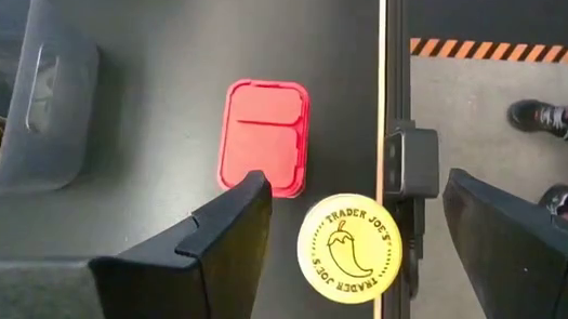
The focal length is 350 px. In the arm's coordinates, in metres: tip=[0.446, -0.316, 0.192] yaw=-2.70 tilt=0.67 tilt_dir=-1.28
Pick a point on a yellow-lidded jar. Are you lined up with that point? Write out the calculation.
Yellow-lidded jar: pixel (349, 248)
Spot straight below the gripper: (333, 206)
Error right in the picture ≈ 0.008 m
Error up in the picture ≈ -0.019 m
Picture right, in the arm's axes = (cos(yaw), sin(yaw)) = (cos(-2.70), sin(-2.70)) = (-0.904, -0.427)
Picture up, in the arm's axes = (-sin(yaw), cos(yaw)) = (0.427, -0.904)
Move = error right · picture right + error up · picture up = 0.008 · (-0.904, -0.427) + (-0.019) · (0.427, -0.904) = (-0.015, 0.014) m
New position = tip + move = (0.446, -0.316) + (-0.015, 0.014) = (0.431, -0.302) m
Length of the move = √((-0.015)² + 0.014²) = 0.021 m
Lined up (within 0.02 m)? 0.021 ≥ 0.02, so no
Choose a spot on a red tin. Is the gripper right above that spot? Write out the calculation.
Red tin: pixel (264, 135)
Spot straight below the gripper: (333, 206)
Error right in the picture ≈ -0.034 m
Error up in the picture ≈ 0.039 m
Picture right, in the arm's axes = (cos(yaw), sin(yaw)) = (cos(-2.70), sin(-2.70)) = (-0.904, -0.427)
Picture up, in the arm's axes = (-sin(yaw), cos(yaw)) = (0.427, -0.904)
Move = error right · picture right + error up · picture up = -0.034 · (-0.904, -0.427) + 0.039 · (0.427, -0.904) = (0.047, -0.021) m
New position = tip + move = (0.446, -0.316) + (0.047, -0.021) = (0.493, -0.337) m
Length of the move = √(0.047² + (-0.021)²) = 0.051 m
Lined up (within 0.02 m)? 0.051 ≥ 0.02, so no
